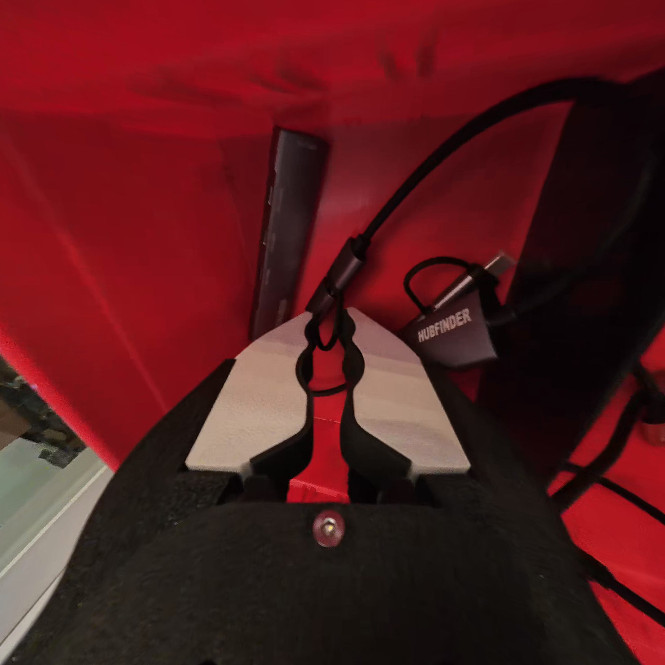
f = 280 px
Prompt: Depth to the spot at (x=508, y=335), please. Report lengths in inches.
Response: Approximately 4.3 in.

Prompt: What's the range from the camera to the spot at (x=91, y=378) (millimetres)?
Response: I'd say 91 mm.

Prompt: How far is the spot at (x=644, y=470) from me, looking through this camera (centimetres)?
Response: Somewhere near 16.1 cm.

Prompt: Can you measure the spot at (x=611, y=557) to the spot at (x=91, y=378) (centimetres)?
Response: About 24.5 cm, straight-line.

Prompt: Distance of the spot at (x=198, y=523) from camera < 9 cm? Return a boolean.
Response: true

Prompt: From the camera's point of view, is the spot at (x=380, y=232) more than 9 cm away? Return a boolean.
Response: true

